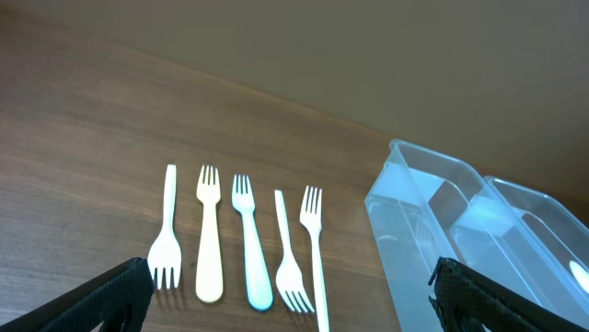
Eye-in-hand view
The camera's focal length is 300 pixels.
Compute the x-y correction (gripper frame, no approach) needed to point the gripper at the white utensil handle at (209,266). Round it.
Move the gripper 8 centimeters to the left and 12 centimeters down.
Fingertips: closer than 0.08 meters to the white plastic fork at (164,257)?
no
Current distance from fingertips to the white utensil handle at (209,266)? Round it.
I estimate 19 centimeters.
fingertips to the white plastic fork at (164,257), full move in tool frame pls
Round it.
The TCP reaches the white plastic fork at (164,257) after a tool-frame translation of 11 centimeters to the left, 11 centimeters down and 12 centimeters forward.
